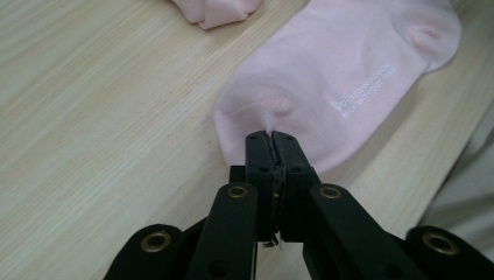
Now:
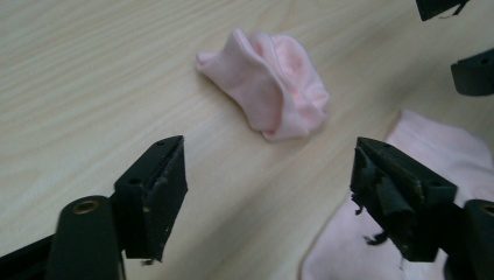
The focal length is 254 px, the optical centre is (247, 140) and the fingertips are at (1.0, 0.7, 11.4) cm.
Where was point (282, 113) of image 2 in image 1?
out of view
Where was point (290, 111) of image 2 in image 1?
out of view
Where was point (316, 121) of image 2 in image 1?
[251, 3]
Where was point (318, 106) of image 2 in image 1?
out of view
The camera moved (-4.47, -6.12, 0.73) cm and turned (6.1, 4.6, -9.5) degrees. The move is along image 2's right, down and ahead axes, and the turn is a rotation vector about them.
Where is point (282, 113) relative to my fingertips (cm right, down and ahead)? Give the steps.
In image 1: out of view, so can't triangulate
Estimated depth: about 14.9 cm
Right of the camera = (x - centre x) * depth / focal length = (282 - 247) * 14.9 / 254 = 2.1 cm
Down from the camera = (y - centre y) * depth / focal length = (113 - 140) * 14.9 / 254 = -1.6 cm
From the fingertips = (right, down, depth) - fingertips = (2.1, -1.6, 14.9) - (1.0, 0.7, 11.4) = (1.1, -2.3, 3.5) cm
Between the fingers? no
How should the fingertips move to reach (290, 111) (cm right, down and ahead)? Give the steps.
In image 1: out of view, so can't triangulate
Estimated depth: about 14.9 cm
Right of the camera = (x - centre x) * depth / focal length = (290 - 247) * 14.9 / 254 = 2.5 cm
Down from the camera = (y - centre y) * depth / focal length = (111 - 140) * 14.9 / 254 = -1.7 cm
From the fingertips = (right, down, depth) - fingertips = (2.5, -1.7, 14.9) - (1.0, 0.7, 11.4) = (1.5, -2.4, 3.5) cm
Between the fingers? no
